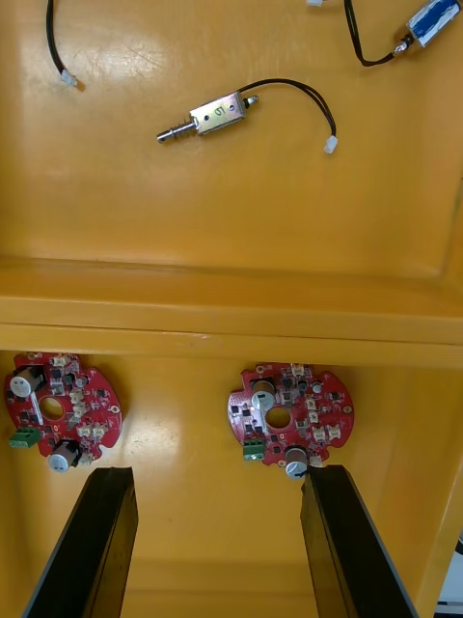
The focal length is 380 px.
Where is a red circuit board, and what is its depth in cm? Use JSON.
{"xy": [317, 417], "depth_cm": 27.6}
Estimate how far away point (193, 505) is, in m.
0.314
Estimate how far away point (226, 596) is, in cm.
34.6
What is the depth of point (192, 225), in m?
0.244
